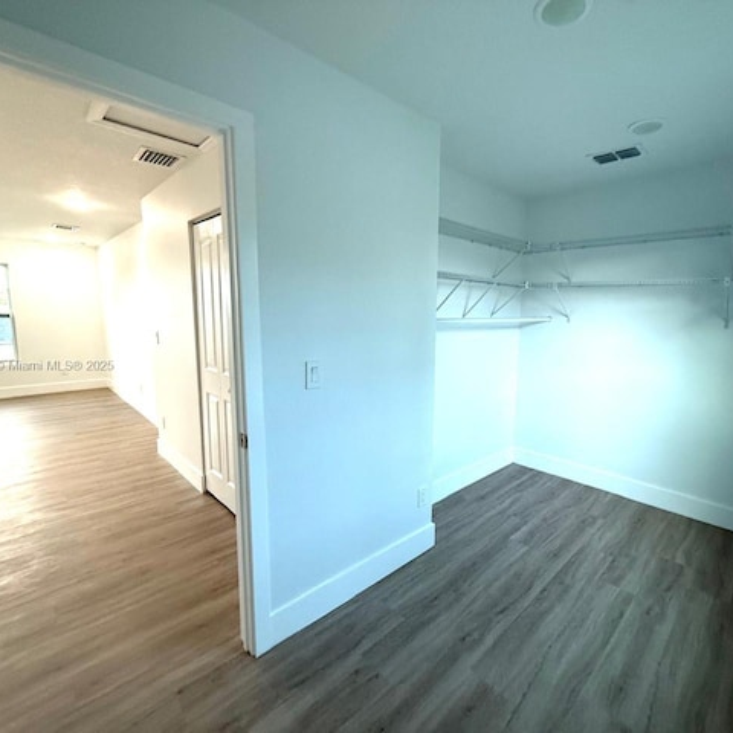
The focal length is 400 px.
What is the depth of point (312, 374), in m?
1.83
